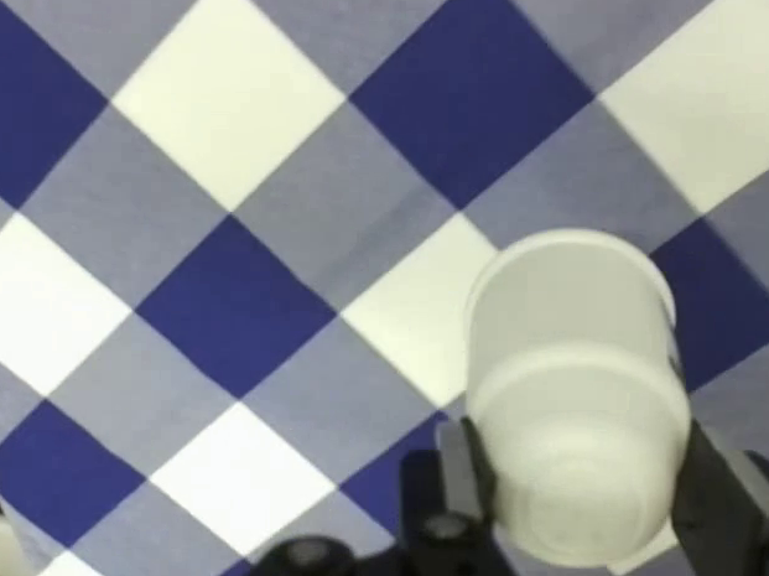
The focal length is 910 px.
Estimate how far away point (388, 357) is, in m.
0.266
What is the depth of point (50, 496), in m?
0.302
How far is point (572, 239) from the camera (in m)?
0.194
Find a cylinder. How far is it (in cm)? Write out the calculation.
Location: (573, 305)
Edge pixels: (469, 416), (682, 381)
Size in pixels = sqrt((682 - 469)**2 + (416 - 381)**2) = 216 px
True size ~ 3.7 cm
Distance = focal length * true size / size in pixels = 910 * 3.7 / 216 = 15.6 cm
